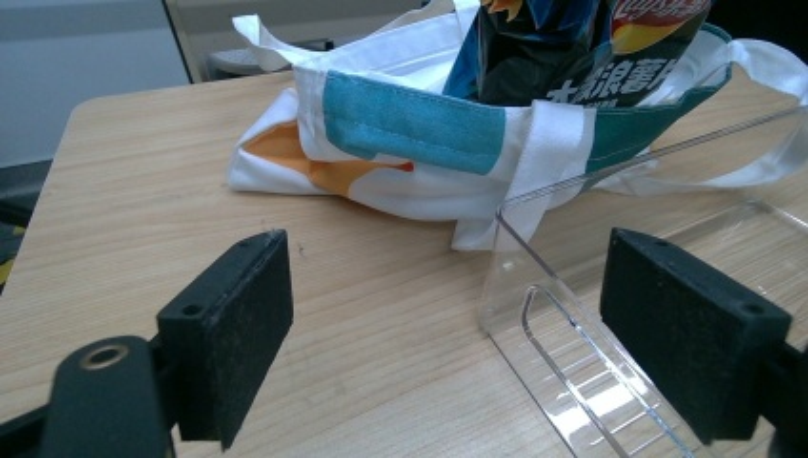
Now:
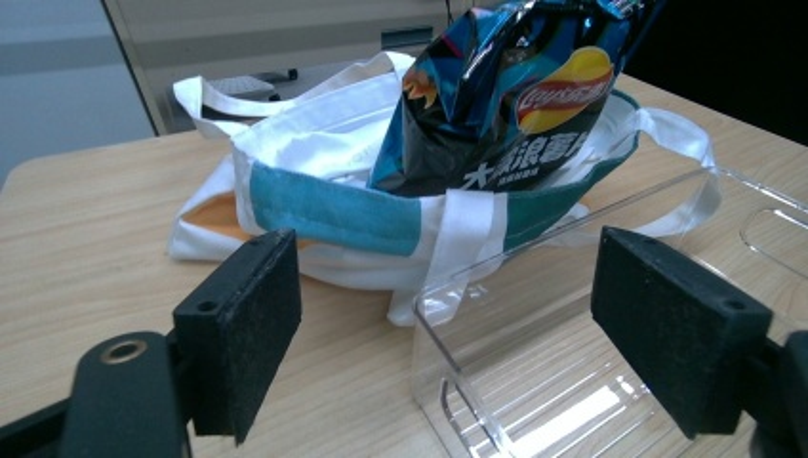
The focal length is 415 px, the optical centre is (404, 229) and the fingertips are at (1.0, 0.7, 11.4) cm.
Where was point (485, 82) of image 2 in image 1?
out of view
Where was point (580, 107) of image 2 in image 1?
[676, 25]
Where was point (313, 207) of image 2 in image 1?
[390, 116]
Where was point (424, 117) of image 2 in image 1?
[505, 31]
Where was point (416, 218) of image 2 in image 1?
[499, 129]
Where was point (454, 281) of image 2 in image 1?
[538, 196]
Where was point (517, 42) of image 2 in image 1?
out of view
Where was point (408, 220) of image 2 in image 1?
[491, 131]
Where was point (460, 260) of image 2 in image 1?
[544, 175]
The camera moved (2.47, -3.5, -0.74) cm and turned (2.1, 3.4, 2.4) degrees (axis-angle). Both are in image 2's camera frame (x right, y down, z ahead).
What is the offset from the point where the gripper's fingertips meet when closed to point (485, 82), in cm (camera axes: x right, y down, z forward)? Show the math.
In image 1: out of view, so can't triangulate
Estimated depth ≈ 18.5 cm
Right of the camera = (x − centre x) × depth ÷ focal length = (485 − 404) × 18.5 ÷ 415 = 3.6 cm
Down from the camera = (y − centre y) × depth ÷ focal length = (82 − 229) × 18.5 ÷ 415 = -6.6 cm
From the fingertips = (right, down, depth) − fingertips = (3.6, -6.6, 18.5) − (1.0, 0.7, 11.4) = (2.6, -7.3, 7.1) cm
Would closing now pinch that exact spot? no
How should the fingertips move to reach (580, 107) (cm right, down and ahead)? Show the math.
In image 1: (676, 25)
Lens distortion: small
Without the rotation = (676, 25) rotated by (-2.1, -3.4, -2.4) degrees = (630, 40)
Parallax in y = 40 − 107 = -67 px
Pixels from centre = 40 − 229 = -189 px
Depth = (focal length × move down − pixels from centre × move ahead) ÷ parallax = (415 × (-3.5) − (-189) × (-0.74)) ÷ (-67) = (-1452.5 − 139.86) ÷ (-67) = -1592.36 ÷ (-67) = 23.8 cm
Right of the camera = (x − centre x) × depth ÷ focal length = (580 − 404) × 23.8 ÷ 415 = 10.1 cm
Down from the camera = (y − centre y) × depth ÷ focal length = (107 − 229) × 23.8 ÷ 415 = -7.0 cm
From the fingertips = (right, down, depth) − fingertips = (10.1, -7.0, 23.8) − (1.0, 0.7, 11.4) = (9.1, -7.7, 12.4) cm
Would closing now pinch that exact spot? no
